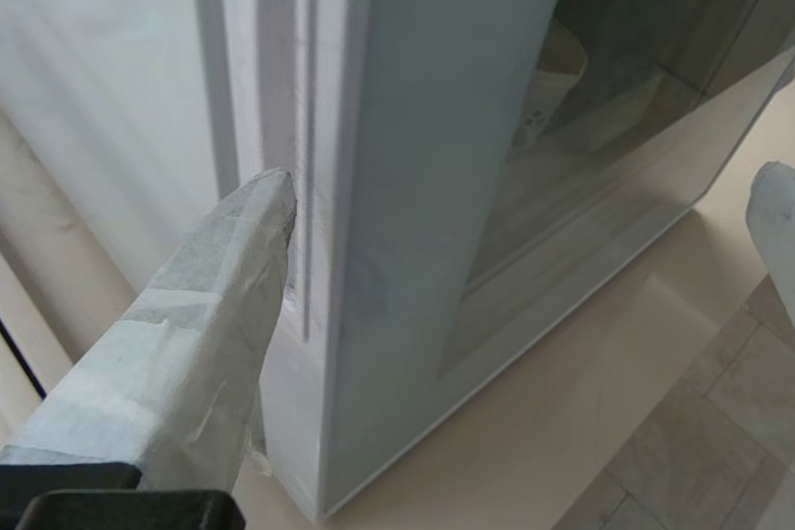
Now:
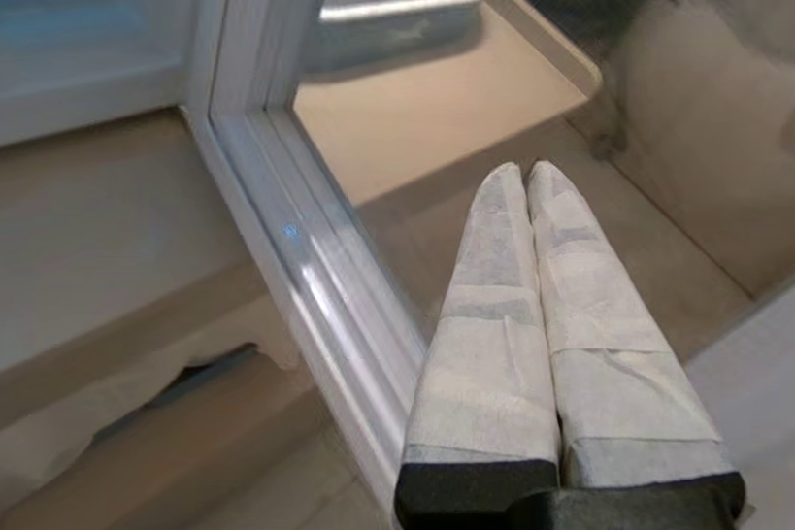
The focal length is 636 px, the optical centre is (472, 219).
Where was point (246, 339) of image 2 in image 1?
hidden
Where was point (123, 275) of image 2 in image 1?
[668, 325]
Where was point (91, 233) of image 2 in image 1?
[628, 292]
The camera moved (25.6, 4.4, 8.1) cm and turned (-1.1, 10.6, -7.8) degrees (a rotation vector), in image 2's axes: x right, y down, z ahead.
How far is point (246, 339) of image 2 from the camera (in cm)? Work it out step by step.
Match in image 1: hidden, so can't triangulate
Depth by eye ≈ 78.0 cm
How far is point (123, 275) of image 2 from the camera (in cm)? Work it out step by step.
Match in image 1: (668, 325)
Lens distortion: small
Without the rotation = (668, 325) rotated by (1.1, -10.6, 7.8) degrees = (530, 326)
Shift in x = 530 - 123 = 407 px
Pixels from centre = 530 - 472 = 58 px
Depth = (focal length · move right - pixels from centre · move ahead) / shift = (636 · 25.6 - 58 · 8.1) / 407 = (16281.6 - 469.8) / 407 = 15811.8 / 407 = 38.8 cm
